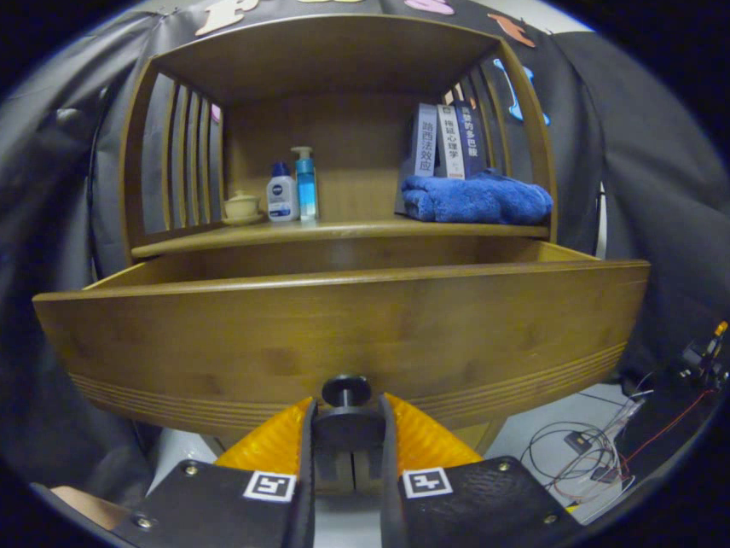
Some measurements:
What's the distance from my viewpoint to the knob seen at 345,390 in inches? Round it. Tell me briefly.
5 in from the camera.
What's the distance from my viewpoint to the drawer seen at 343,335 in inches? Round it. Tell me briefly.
6 in from the camera.
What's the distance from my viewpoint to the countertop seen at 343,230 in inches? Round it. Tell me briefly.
11 in from the camera.
